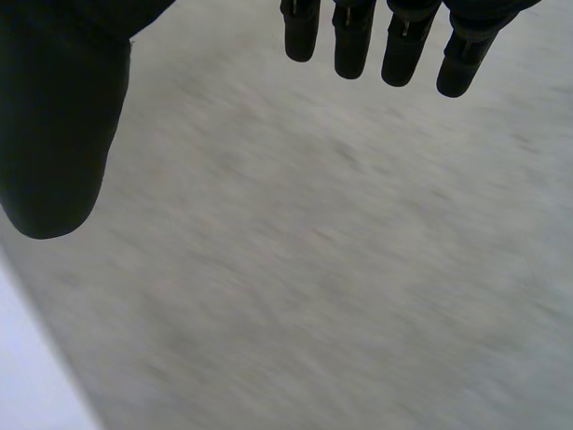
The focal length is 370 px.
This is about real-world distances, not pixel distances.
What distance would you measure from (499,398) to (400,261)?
0.255 metres

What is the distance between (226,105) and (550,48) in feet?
2.047

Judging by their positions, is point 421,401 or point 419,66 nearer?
point 421,401

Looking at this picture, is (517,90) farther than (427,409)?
Yes

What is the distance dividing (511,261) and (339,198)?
30.6 cm

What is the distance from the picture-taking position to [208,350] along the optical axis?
574mm

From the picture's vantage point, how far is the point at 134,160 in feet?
2.065

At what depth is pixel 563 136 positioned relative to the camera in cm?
66.1

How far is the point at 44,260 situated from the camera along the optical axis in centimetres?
59.3

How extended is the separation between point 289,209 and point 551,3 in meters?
0.662

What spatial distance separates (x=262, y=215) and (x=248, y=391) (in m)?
0.276

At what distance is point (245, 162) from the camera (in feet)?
2.079

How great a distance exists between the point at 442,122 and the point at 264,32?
370 mm

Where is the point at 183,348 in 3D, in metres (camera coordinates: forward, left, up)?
(0.573, 0.162, -0.208)

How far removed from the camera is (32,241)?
0.598 metres

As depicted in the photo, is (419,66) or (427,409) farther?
(419,66)

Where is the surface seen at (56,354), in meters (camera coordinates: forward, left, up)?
(0.563, 0.356, -0.216)

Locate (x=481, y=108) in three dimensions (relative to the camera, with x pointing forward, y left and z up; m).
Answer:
(0.667, -0.356, 0.194)

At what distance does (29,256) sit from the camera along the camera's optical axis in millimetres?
594

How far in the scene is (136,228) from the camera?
0.607 m

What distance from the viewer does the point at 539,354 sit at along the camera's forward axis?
0.587 metres
